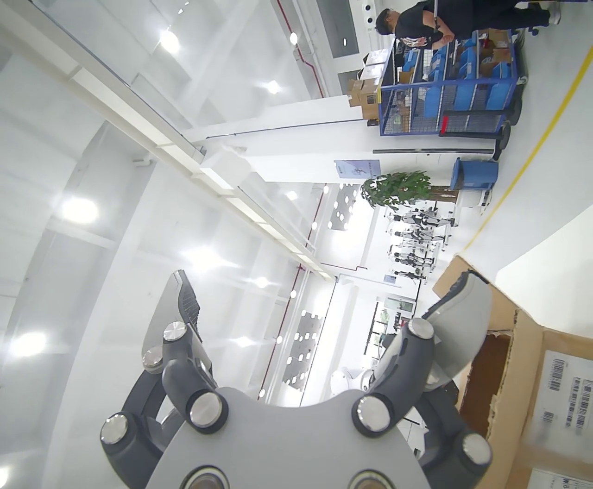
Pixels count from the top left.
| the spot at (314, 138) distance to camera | 3.111 m |
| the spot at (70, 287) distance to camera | 2.588 m |
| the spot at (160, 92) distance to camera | 2.781 m |
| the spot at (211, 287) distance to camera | 3.983 m |
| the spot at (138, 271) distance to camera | 3.082 m |
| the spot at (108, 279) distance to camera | 2.804 m |
